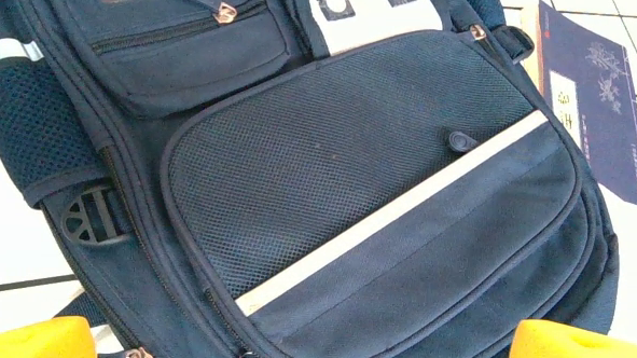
1. If the image were rotated by 180 degrees, would the zip at (252, 8) lie to the right or left of the navy book at (578, 68)?
Right
2. Which direction, left or right, in the image should the navy book at (578, 68) be carried to place it onto the zip at (252, 8)?
Left
